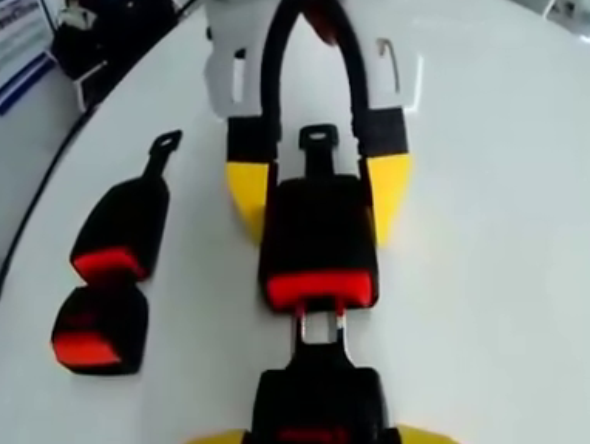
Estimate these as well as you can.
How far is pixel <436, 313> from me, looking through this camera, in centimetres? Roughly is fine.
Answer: 14 cm
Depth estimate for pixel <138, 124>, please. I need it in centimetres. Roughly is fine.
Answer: 31 cm
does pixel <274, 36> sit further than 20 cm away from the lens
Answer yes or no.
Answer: No
